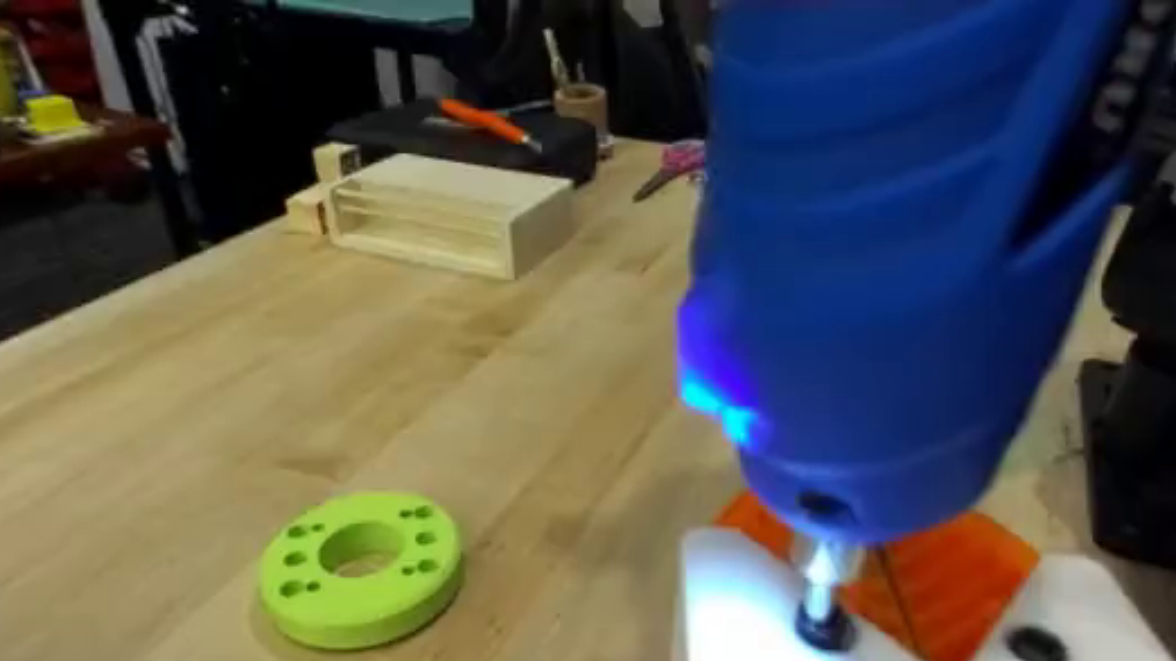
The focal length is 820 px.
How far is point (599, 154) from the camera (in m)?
0.942
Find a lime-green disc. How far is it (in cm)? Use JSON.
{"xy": [362, 576], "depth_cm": 38.4}
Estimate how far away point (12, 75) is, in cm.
143.4
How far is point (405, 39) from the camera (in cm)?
142.0
